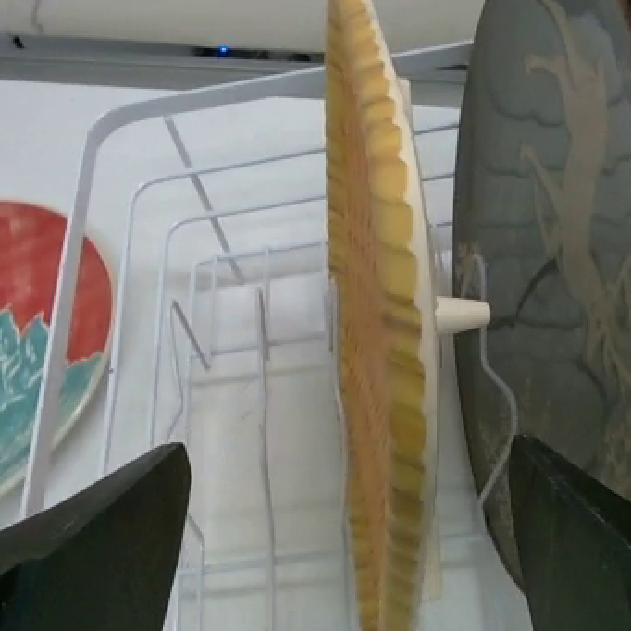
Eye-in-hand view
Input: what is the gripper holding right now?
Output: nothing, it's open
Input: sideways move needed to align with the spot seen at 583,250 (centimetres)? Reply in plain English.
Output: Probably 6.3 cm to the right.
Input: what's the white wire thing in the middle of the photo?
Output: a wire rack
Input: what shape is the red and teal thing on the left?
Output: it looks round, though part of it is out of view.
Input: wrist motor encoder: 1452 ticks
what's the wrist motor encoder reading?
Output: the wrist motor encoder reads 1452 ticks.
